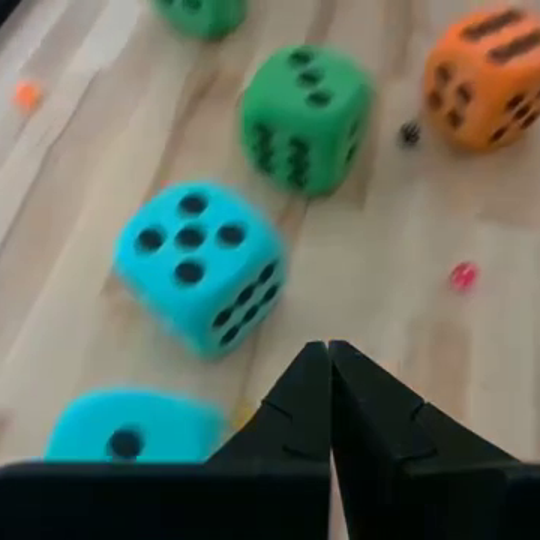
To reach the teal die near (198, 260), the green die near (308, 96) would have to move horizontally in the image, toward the left.
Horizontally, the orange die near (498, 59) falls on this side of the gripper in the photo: right
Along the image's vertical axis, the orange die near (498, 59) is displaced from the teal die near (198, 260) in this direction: up.
